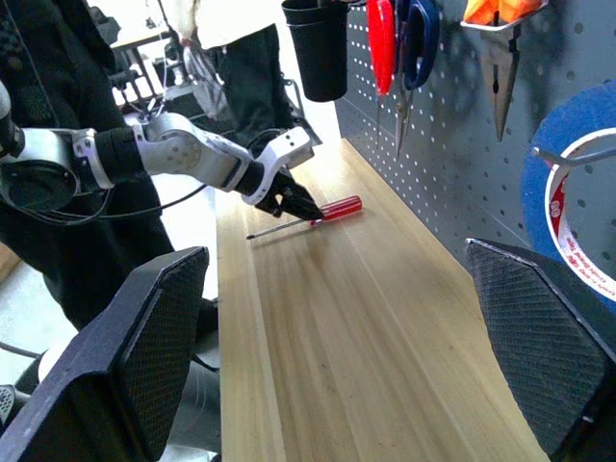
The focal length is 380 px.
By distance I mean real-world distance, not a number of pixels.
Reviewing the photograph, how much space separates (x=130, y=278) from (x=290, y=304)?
383 mm

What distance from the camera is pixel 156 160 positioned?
412mm

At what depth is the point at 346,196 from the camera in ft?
1.989

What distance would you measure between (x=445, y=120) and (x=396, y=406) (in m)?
0.260

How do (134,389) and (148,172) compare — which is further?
(148,172)

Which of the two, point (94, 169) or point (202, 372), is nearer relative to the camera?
point (94, 169)

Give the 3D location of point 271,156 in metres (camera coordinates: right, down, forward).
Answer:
(-0.038, -0.092, 0.483)

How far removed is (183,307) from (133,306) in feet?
0.053

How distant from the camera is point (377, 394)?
1.092 ft

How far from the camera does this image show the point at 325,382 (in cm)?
35.6

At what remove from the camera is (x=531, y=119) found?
9.78 inches

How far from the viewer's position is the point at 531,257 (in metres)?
0.079

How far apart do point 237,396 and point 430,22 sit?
370mm

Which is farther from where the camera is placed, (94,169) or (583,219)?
(94,169)

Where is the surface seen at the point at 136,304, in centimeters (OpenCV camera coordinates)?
(-3.0, 1.4, 6.8)

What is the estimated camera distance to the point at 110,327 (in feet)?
0.211

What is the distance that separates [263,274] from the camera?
511 millimetres
